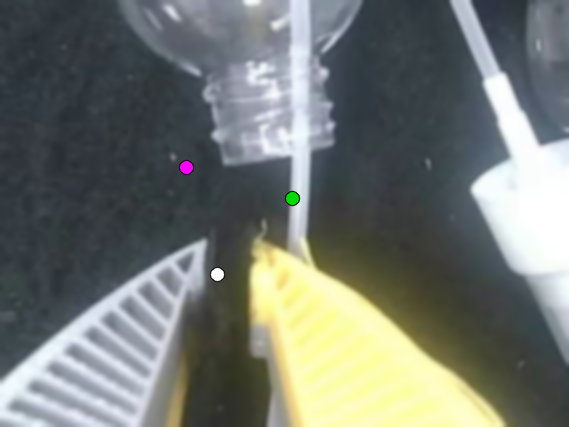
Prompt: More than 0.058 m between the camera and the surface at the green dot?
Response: Yes

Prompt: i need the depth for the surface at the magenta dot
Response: That's 0.145 m.

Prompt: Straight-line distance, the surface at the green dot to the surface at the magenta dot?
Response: roughly 0.022 m

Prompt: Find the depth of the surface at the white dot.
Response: The camera is 0.143 m from the surface at the white dot.

